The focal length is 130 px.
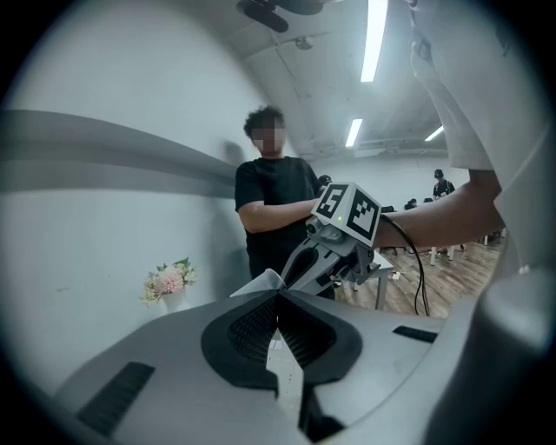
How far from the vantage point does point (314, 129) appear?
2.670 m

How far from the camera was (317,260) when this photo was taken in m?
0.172

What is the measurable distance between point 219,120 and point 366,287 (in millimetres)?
2514

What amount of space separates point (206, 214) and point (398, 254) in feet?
11.394

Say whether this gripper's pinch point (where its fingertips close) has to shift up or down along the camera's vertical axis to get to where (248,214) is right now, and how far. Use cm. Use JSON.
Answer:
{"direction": "up", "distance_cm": 8.2}

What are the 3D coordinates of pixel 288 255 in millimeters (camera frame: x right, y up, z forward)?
(41, -156, 572)

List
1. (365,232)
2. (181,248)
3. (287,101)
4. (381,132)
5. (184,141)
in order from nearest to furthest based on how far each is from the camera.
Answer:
(365,232), (184,141), (181,248), (287,101), (381,132)

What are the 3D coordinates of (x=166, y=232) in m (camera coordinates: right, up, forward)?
(-0.484, -0.049, 0.457)

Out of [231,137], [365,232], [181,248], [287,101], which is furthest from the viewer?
[287,101]

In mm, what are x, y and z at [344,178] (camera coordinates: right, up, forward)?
(1961, 1289, 3626)

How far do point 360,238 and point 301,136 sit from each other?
3.493m

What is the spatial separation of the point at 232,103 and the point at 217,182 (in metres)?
0.595

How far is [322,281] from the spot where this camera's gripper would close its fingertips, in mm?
69

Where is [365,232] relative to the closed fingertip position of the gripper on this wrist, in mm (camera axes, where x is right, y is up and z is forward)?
(101, 39, 40)

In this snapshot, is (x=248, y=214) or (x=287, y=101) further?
(x=287, y=101)

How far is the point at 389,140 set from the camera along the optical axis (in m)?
2.810

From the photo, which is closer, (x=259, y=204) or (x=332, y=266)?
(x=332, y=266)

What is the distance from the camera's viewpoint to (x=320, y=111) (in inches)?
83.25

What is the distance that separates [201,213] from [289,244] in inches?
19.49

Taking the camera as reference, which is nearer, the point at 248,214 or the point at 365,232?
the point at 365,232

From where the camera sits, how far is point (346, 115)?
85.43 inches

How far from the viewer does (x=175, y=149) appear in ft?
1.337

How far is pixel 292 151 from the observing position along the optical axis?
2.880 metres

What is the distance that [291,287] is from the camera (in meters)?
0.164

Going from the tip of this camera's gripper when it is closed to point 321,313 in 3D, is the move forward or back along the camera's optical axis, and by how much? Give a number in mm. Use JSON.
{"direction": "back", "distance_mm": 46}

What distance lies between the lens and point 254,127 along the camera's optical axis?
61.7 cm

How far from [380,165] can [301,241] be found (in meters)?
4.414
